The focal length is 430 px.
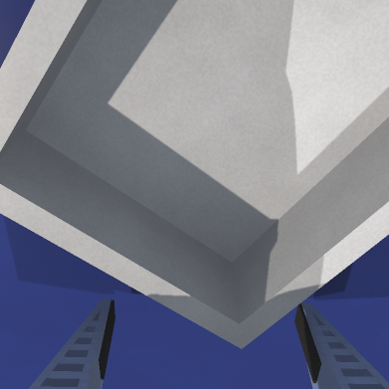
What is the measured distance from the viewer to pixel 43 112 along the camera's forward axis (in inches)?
4.74

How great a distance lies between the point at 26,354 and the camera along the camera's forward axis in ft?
0.574

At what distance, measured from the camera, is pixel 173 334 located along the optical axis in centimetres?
16.9

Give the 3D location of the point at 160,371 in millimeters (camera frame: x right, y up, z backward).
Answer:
(-14, -76, -180)

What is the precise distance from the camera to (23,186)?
0.104m

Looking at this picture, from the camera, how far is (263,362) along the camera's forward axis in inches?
6.97

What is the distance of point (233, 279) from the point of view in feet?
0.455

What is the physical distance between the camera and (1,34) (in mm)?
113

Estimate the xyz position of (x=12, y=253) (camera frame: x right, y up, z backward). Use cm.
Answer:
(-6.4, -2.1, -14.8)

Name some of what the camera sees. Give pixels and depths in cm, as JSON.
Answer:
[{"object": "tray", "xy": [224, 116], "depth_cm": 12.1}]

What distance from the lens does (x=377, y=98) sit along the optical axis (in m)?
0.119
